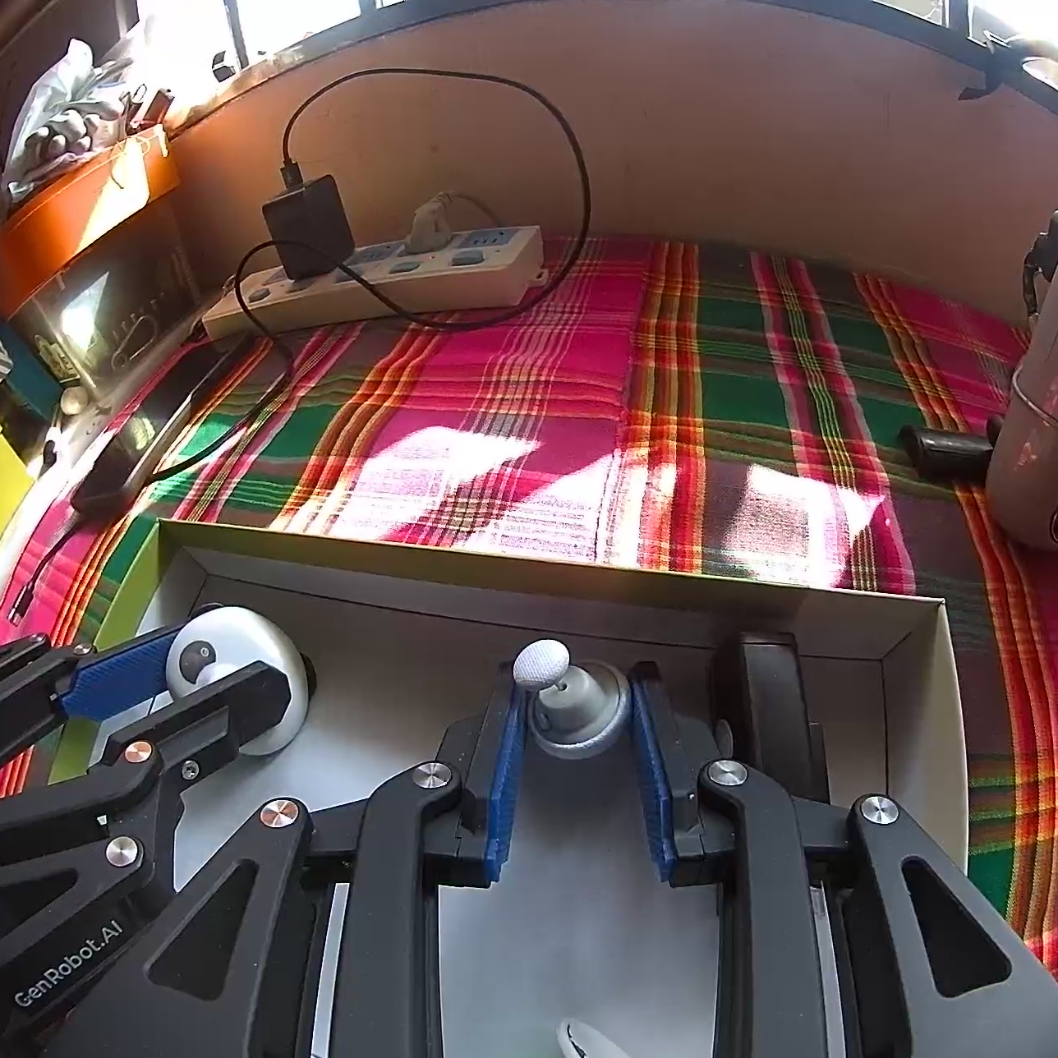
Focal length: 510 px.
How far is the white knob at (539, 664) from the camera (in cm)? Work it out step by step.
True span: about 1.2 cm
Edges: (513, 664), (569, 664)
Span in pixels = 569 - 513 = 56 px
Depth = focal length * true span / span in pixels = 510 * 1.2 / 56 = 10.9 cm
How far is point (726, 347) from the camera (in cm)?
22.4
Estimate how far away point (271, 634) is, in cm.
12.7
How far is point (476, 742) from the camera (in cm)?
9.0
